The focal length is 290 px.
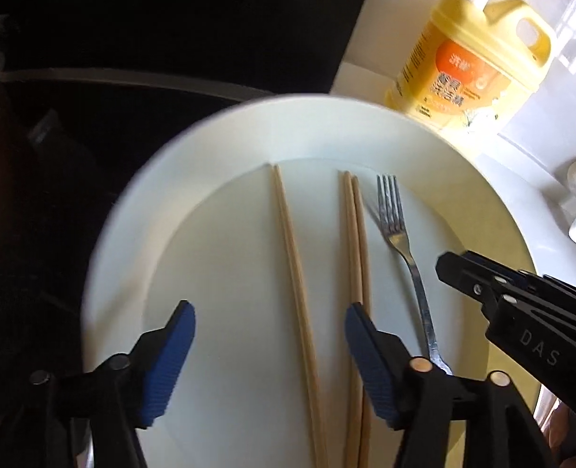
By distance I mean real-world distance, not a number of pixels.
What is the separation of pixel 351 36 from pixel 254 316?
240 mm

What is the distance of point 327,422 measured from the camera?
144 millimetres

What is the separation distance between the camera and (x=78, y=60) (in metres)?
0.243

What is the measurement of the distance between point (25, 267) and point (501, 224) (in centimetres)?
30.7

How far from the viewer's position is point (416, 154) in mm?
211

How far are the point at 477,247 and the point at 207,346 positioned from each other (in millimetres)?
226

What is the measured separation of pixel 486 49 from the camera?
0.560 ft

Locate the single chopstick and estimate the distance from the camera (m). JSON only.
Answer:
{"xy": [299, 266], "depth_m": 0.183}

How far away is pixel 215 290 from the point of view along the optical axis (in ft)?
0.543

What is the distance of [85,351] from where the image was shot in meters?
0.085

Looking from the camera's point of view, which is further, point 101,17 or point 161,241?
point 101,17

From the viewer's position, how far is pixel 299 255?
18.7cm

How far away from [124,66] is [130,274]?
0.273 m

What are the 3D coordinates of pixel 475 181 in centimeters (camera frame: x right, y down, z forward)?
(15.1, -4.1, 19.6)

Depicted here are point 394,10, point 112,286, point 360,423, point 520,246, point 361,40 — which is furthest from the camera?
point 361,40

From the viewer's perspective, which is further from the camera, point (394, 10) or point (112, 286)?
point (394, 10)

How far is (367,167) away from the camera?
0.230 m

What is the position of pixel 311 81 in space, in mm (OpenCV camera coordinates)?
(25, -151, 259)
